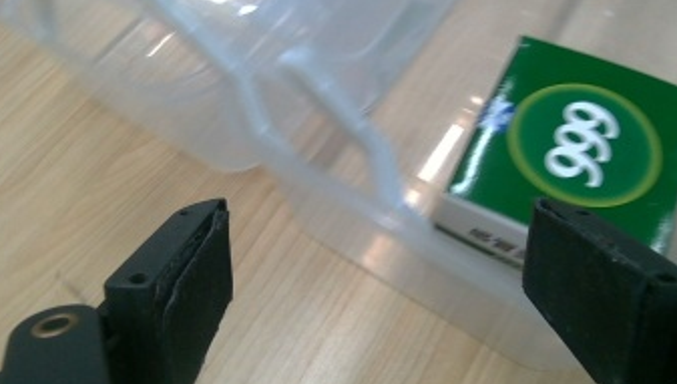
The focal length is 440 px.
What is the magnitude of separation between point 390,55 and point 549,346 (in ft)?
0.66

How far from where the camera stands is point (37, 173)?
288mm

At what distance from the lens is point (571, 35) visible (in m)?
0.29

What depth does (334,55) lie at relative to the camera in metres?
0.30

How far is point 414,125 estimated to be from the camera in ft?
0.90

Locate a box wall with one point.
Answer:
[398, 256]

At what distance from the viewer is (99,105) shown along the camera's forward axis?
30.9 cm

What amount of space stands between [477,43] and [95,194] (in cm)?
26.9

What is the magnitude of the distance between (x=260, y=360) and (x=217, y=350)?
0.077 feet

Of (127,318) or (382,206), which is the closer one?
(127,318)

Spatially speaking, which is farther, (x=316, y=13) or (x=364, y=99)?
(x=316, y=13)

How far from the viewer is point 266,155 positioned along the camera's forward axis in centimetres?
16.6

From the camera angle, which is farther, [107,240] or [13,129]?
[13,129]

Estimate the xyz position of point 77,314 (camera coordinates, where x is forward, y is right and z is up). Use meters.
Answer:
(0.067, -0.041, -0.019)

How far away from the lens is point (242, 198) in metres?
0.27

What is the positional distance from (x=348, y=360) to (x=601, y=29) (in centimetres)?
26.6

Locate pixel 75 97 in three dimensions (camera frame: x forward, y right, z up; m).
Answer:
(0.315, -0.192, 0.069)

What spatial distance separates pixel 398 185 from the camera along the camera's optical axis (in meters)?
0.26
